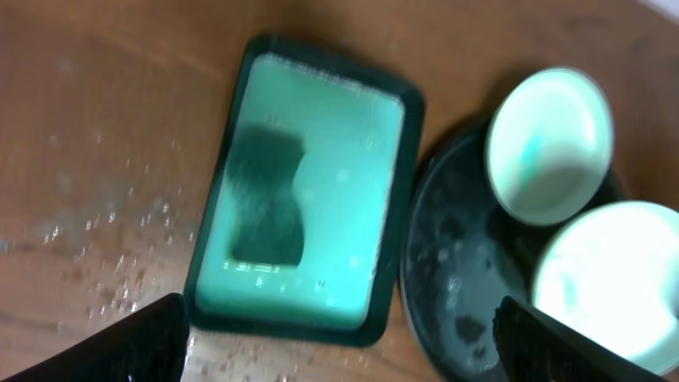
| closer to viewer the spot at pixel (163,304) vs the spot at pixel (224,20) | The spot at pixel (163,304). |
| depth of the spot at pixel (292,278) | 0.342 meters. |
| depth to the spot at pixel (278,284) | 0.337 meters. |
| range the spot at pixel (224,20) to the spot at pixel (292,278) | 0.264 meters. |
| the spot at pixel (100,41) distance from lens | 0.305 meters. |
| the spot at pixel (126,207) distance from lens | 0.305 meters. |
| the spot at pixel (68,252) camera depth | 0.290 meters. |
